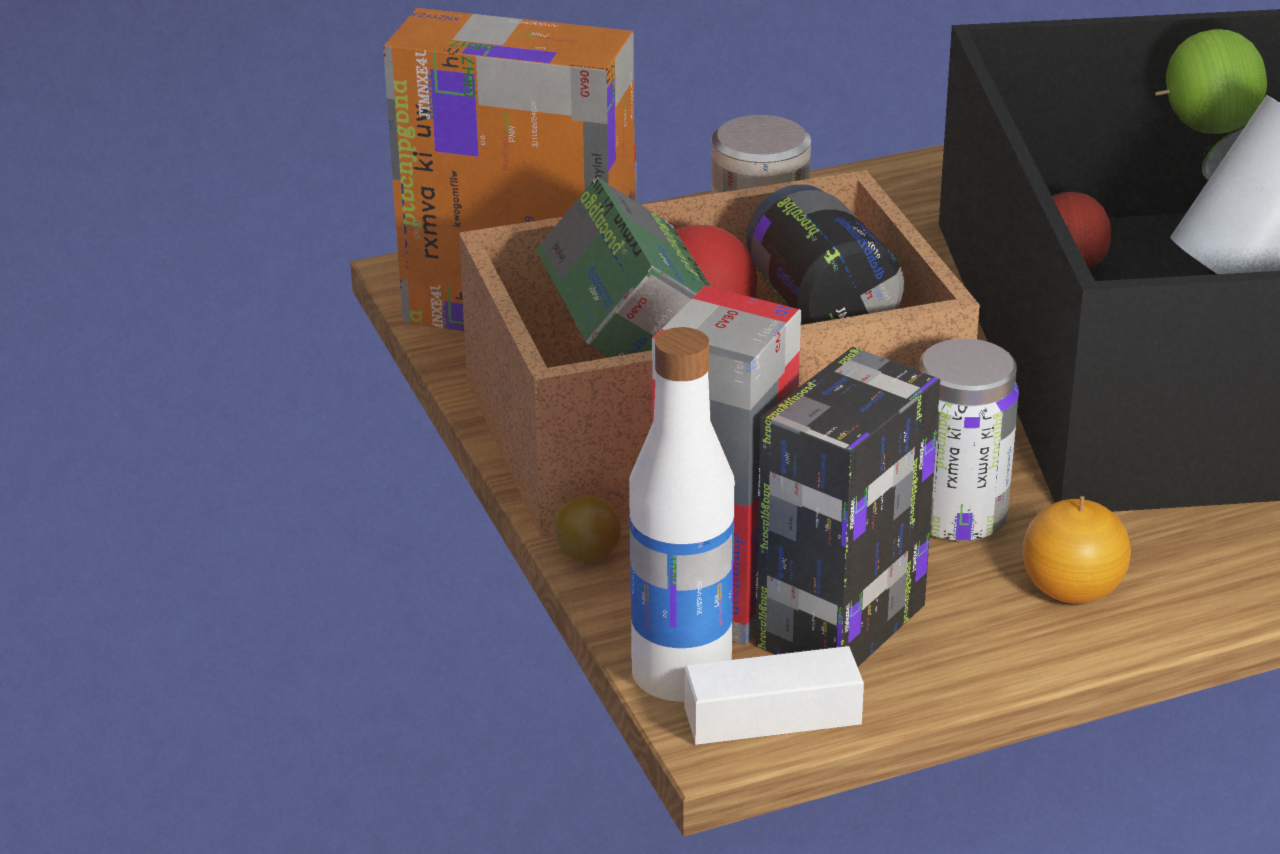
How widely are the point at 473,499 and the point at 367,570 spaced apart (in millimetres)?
194

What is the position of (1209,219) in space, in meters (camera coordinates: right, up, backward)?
(0.383, 0.139, -1.653)

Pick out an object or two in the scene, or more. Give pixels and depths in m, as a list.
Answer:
- bottle (680, 526): 1.386 m
- block (773, 695): 1.411 m

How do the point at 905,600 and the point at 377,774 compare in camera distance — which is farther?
the point at 377,774

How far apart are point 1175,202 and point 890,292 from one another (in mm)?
420

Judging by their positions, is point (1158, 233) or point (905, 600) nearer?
point (905, 600)

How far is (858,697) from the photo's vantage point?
1.42 m

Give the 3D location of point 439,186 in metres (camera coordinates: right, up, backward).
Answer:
(-0.143, 0.171, -1.751)

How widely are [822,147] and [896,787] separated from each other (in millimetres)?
1540

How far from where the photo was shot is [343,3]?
4.47m

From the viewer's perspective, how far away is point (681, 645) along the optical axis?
1432 millimetres

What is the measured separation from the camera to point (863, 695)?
145.9cm

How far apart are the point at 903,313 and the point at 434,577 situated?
149.9 cm

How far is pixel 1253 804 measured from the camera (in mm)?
2654

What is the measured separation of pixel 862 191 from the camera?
1.75 m

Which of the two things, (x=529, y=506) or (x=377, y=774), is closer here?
(x=529, y=506)

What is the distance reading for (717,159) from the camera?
1827 mm

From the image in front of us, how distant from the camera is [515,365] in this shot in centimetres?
158.0
